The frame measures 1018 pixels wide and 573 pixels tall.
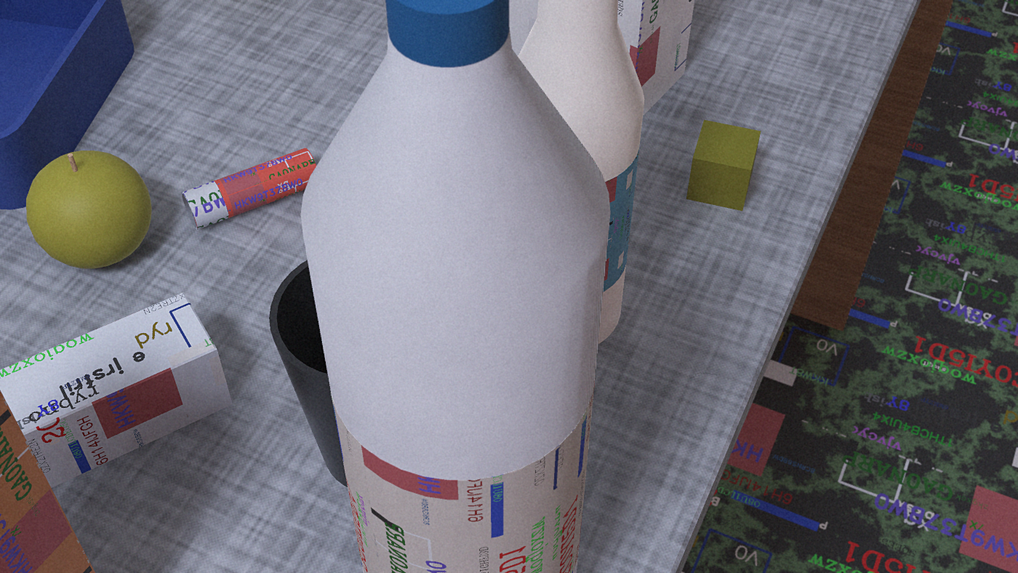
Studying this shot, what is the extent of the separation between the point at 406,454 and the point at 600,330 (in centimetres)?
24.2

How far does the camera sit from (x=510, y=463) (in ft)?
1.285

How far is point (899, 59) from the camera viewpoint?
1243 mm

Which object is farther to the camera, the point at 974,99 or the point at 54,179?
the point at 974,99

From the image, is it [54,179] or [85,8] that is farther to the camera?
[85,8]

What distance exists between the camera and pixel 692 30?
30.66 inches

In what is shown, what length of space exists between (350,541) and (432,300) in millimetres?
250

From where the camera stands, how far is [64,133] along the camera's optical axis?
0.695 metres

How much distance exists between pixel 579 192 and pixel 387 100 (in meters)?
0.059

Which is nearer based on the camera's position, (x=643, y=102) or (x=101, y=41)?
(x=643, y=102)

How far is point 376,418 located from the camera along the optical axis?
38.0cm

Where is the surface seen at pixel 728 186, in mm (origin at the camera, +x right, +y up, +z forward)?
(116, 53, 670)

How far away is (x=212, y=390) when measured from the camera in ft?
1.914

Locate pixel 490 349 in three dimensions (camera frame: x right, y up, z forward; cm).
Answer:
(-0.5, -1.7, 34.4)

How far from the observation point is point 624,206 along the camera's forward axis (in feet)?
1.829

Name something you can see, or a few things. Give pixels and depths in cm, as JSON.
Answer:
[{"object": "battery", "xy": [249, 188], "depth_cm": 66.5}]

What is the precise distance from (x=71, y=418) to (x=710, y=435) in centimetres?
28.5

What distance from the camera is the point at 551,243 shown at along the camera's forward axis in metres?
0.336
